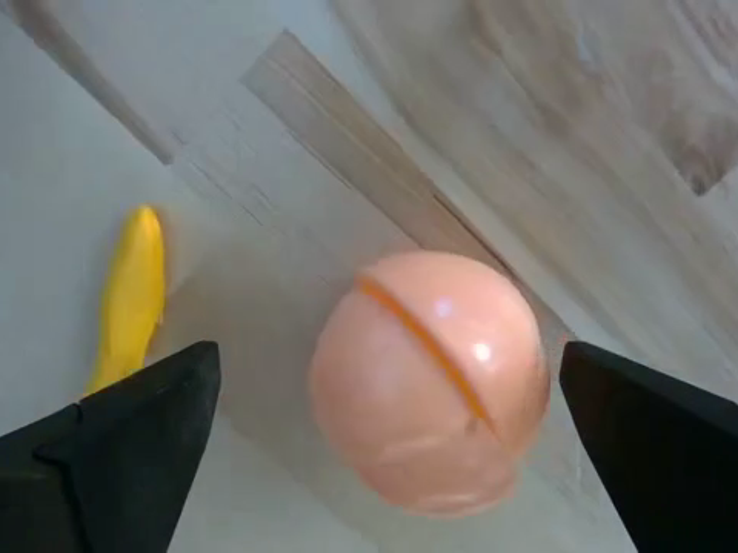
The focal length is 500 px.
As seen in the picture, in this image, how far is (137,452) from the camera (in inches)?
2.80

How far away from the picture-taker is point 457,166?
0.123m

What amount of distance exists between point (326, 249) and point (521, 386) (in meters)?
0.059

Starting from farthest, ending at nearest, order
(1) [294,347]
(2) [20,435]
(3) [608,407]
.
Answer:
(1) [294,347] > (3) [608,407] > (2) [20,435]

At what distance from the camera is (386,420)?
0.093 metres

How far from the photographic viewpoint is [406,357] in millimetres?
93

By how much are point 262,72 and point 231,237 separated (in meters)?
0.041

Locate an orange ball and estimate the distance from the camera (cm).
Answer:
[429, 381], 9.3 cm

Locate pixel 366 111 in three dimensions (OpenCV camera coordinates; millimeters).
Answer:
(-1, -39, 119)

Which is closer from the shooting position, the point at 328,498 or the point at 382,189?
the point at 382,189

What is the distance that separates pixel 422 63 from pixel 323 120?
0.026 m

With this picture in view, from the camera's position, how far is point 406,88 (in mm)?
117

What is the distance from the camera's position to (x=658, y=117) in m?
0.119

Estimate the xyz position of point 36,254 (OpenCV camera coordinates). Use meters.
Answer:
(-0.088, -0.006, 0.129)

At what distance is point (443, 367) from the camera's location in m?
0.093

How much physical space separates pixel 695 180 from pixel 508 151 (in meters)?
0.047

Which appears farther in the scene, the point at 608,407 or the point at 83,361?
the point at 83,361

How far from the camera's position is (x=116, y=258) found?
0.408ft
